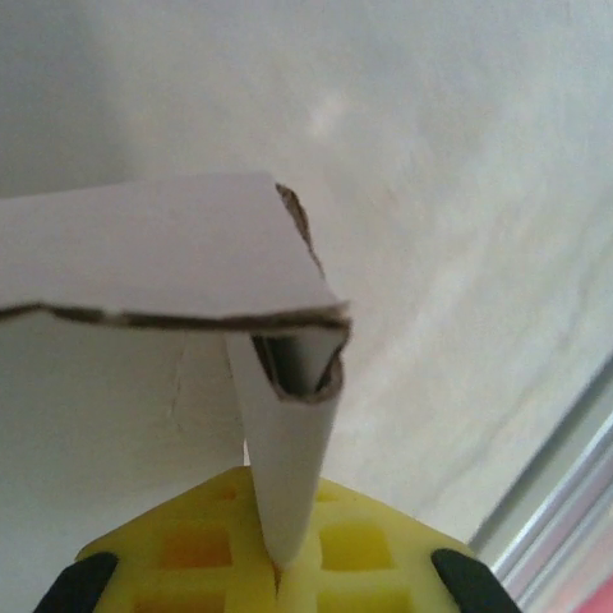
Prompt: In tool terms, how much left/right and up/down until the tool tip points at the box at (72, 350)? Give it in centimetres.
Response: Left 4.4 cm and up 1.5 cm

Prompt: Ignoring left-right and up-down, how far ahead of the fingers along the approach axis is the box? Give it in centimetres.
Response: About 2.7 cm

